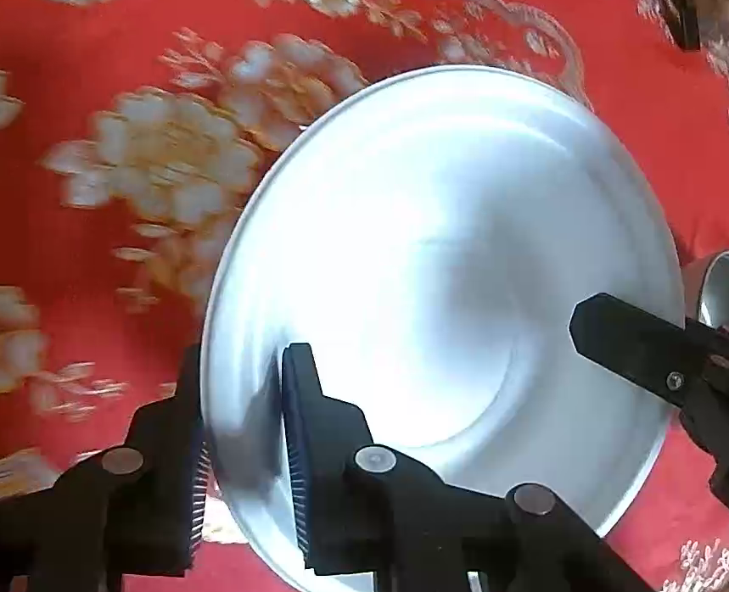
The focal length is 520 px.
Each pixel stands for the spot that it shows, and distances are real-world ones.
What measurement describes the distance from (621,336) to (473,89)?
3.03 inches

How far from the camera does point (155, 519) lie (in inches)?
2.78

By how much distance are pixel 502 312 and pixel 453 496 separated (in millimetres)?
86

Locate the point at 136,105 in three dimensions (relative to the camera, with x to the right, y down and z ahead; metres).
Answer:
(-0.088, -0.074, 0.181)

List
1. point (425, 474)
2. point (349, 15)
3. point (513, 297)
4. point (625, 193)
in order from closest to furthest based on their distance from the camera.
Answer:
point (425, 474), point (625, 193), point (513, 297), point (349, 15)

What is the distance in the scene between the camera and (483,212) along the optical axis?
14.3 cm

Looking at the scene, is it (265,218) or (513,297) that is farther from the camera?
(513,297)

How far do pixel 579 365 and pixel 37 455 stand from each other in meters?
0.182

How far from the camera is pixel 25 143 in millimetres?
162

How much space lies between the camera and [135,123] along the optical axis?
18.0 cm

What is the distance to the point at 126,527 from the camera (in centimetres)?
6.8

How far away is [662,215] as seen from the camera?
0.130 metres

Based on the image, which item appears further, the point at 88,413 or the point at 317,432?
the point at 88,413

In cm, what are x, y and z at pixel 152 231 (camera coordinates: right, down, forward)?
(-7.7, -2.3, 17.8)

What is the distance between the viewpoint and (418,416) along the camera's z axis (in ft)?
0.499

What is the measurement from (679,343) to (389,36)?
190 millimetres

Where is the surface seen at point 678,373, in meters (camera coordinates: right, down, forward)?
(0.082, 0.022, 0.117)

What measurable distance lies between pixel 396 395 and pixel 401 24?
0.601ft

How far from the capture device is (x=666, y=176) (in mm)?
302

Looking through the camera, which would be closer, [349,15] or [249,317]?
[249,317]

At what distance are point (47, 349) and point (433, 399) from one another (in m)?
0.131

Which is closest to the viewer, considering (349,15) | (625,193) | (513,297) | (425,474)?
(425,474)

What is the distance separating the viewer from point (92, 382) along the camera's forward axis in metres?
0.164
